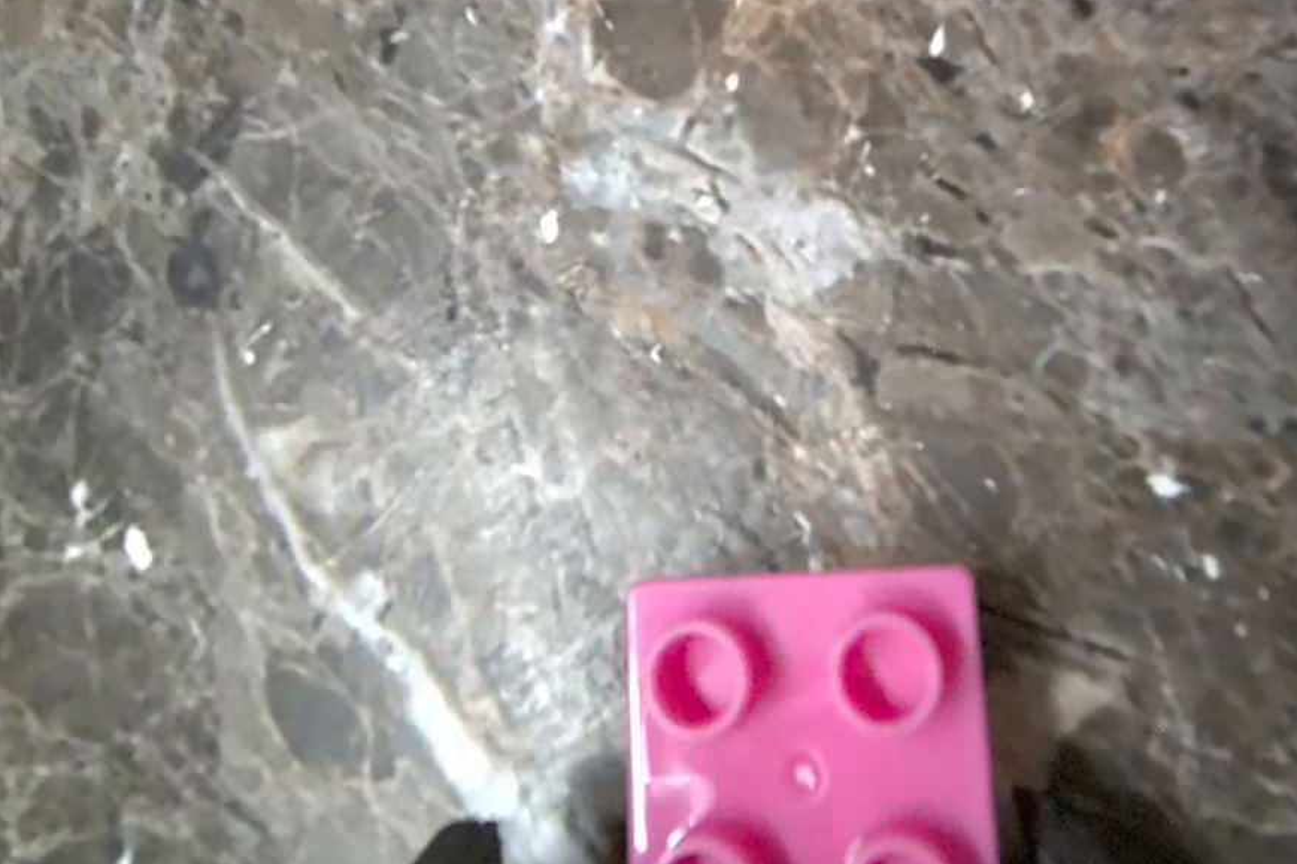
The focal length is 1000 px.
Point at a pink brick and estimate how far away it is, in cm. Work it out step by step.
Pixel: (815, 840)
Endpoints: (631, 799), (992, 782)
Size in pixels = sqrt((992 - 631)**2 + (799 - 782)**2) = 361 px
Actual size ~ 3.1 cm
Distance from the camera = focal length * actual size / size in pixels = 1000 * 3.1 / 361 = 8.6 cm
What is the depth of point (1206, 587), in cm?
10.1
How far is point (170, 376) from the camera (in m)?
0.132
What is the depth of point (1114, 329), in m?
0.108
